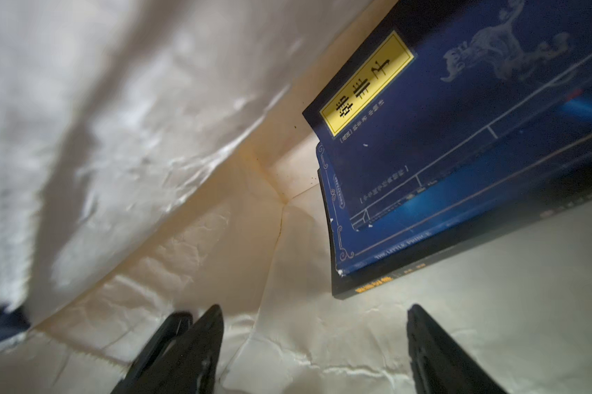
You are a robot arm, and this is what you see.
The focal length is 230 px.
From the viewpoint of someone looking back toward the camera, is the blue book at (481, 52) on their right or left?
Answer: Left.
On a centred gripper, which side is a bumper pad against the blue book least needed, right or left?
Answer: Left.
